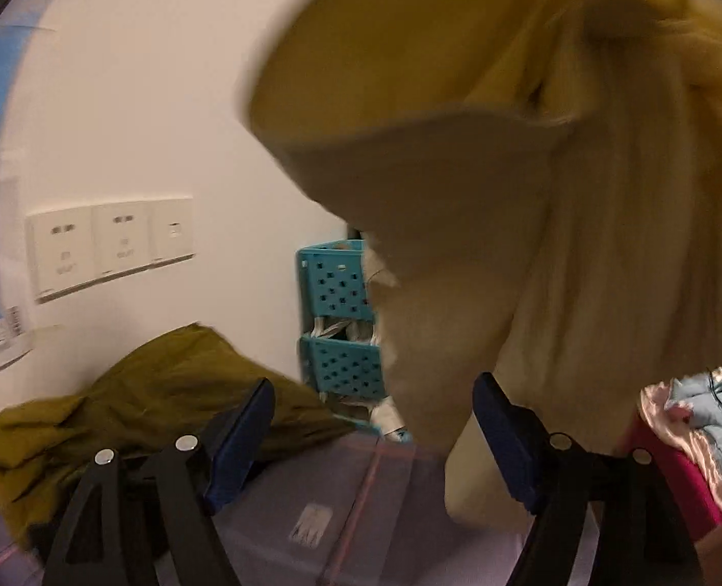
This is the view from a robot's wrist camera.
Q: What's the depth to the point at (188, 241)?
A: 0.379 metres
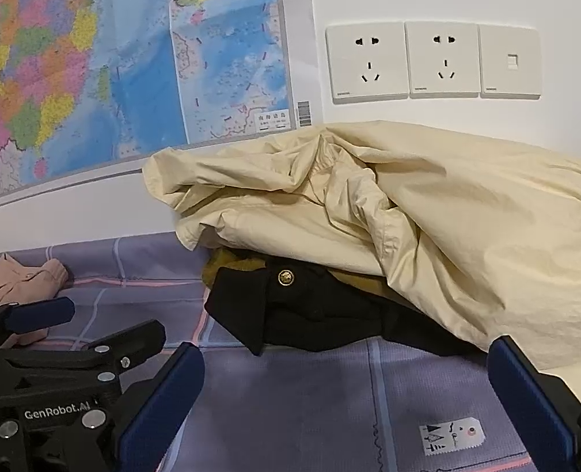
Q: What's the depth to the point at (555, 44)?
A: 0.295 metres
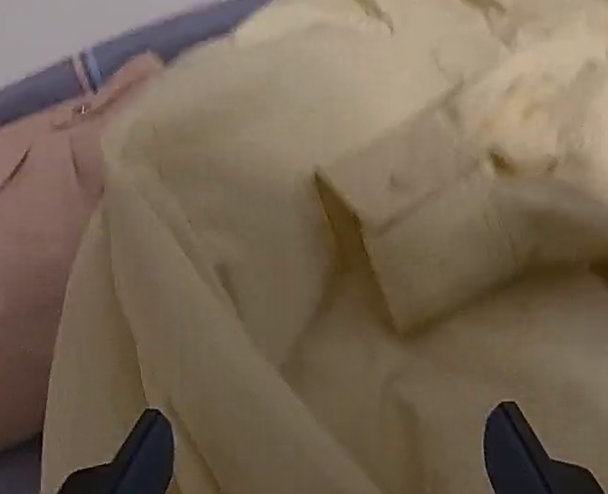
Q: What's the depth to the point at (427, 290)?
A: 0.208 metres
